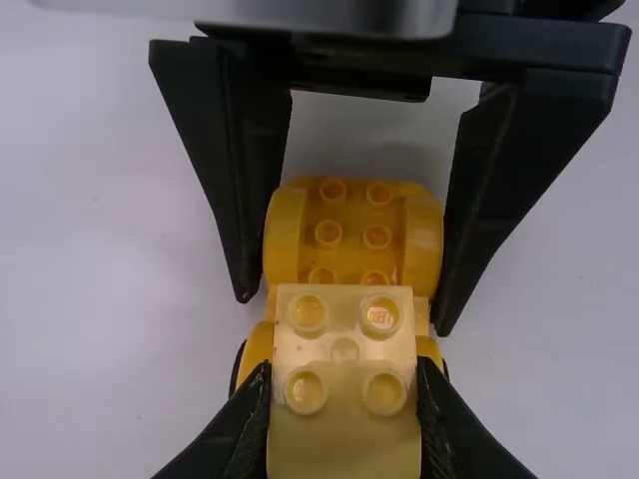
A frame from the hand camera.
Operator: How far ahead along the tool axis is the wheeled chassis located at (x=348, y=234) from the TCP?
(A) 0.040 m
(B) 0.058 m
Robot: (A)
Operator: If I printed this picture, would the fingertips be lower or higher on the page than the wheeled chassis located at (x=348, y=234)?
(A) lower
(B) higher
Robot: (A)
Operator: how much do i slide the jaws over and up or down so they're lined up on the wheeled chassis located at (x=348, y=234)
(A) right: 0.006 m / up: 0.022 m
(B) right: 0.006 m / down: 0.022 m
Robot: (A)
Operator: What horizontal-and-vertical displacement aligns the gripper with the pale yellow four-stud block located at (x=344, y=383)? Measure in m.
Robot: right: 0.003 m / up: 0.008 m
